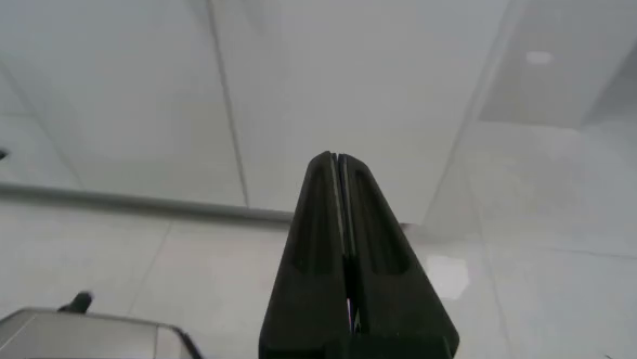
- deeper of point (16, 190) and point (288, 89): point (16, 190)
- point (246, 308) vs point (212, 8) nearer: point (212, 8)
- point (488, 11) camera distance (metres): 0.45
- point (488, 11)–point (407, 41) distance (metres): 0.10
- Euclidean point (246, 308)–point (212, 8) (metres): 0.57
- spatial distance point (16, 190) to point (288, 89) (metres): 0.86
